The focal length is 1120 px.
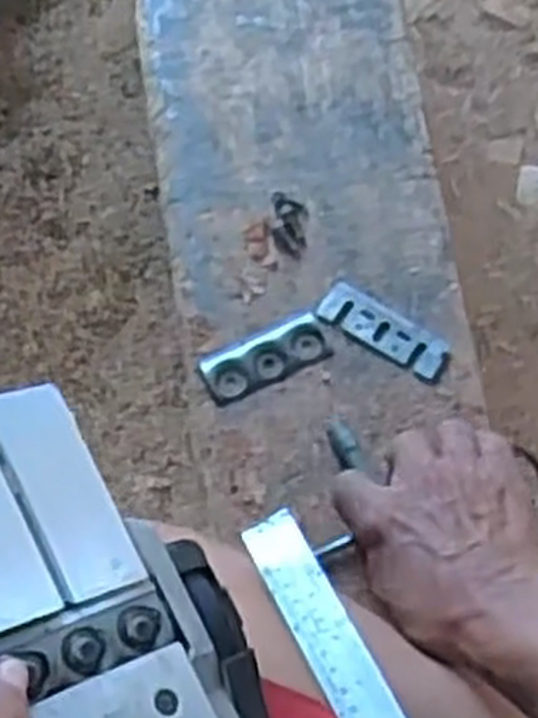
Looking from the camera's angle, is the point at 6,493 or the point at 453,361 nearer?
the point at 6,493

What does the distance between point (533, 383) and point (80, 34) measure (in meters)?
0.688

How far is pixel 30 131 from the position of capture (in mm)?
1308

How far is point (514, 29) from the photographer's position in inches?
59.34

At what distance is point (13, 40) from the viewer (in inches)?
54.19

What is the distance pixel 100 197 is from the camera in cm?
124.8

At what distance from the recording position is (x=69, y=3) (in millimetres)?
1436

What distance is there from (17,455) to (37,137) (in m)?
0.923

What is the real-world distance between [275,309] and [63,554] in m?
0.311

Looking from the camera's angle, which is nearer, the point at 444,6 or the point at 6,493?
the point at 6,493

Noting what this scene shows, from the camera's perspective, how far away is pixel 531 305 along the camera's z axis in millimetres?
1393

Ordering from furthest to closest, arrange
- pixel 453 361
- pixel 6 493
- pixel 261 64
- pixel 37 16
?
pixel 37 16 > pixel 261 64 > pixel 453 361 > pixel 6 493

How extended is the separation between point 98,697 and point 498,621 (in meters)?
0.205

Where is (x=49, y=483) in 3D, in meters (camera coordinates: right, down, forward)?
(-0.087, 0.049, 0.434)

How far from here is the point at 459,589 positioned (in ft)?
1.743

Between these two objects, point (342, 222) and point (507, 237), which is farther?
point (507, 237)

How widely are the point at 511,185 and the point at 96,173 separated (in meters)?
0.525

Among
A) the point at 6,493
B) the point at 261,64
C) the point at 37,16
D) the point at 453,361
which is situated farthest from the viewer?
the point at 37,16

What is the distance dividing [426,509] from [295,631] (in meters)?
0.094

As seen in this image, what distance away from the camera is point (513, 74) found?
1485 millimetres

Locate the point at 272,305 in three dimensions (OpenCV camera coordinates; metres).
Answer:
(0.002, -0.032, 0.704)

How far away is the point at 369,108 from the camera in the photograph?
75.9 centimetres

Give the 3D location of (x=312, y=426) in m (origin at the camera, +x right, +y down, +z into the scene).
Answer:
(0.026, 0.041, 0.674)
